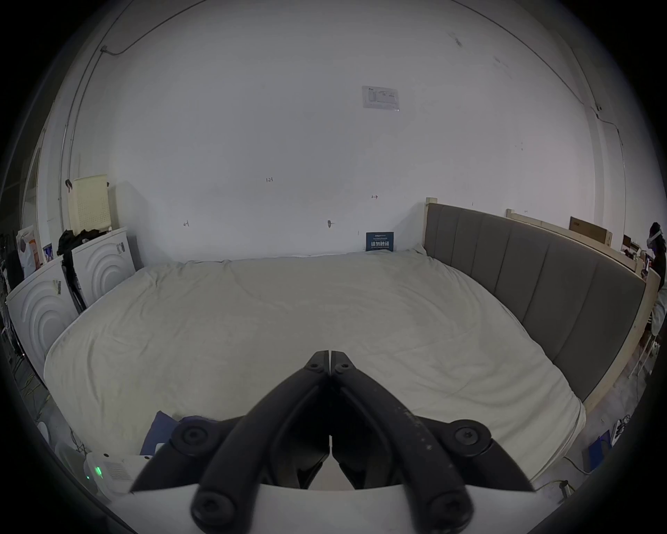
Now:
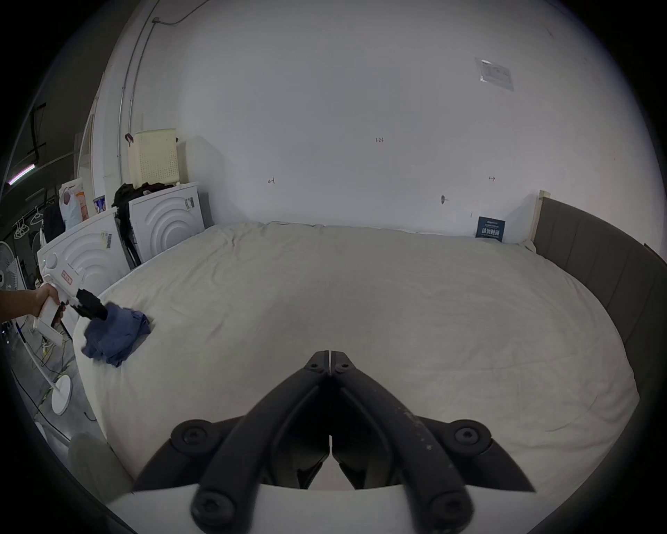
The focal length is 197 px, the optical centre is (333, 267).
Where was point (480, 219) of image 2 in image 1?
[368, 235]
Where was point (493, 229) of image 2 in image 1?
[382, 241]
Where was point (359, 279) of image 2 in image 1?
[239, 304]
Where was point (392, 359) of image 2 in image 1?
[245, 357]
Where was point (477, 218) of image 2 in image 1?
[364, 235]
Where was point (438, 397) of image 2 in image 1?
[271, 381]
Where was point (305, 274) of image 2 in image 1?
[203, 305]
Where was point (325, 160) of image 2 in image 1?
[227, 202]
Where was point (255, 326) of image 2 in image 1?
[167, 345]
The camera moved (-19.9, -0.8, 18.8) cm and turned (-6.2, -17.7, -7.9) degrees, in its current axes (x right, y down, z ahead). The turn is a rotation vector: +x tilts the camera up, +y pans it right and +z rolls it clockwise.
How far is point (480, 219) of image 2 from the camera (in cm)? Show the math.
Same point in image 1: (368, 235)
Lens distortion: too large to triangulate
Depth ≈ 85.2 cm
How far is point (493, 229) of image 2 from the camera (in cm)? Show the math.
Same point in image 1: (382, 241)
Lens distortion: too large to triangulate
Depth ≈ 84.7 cm
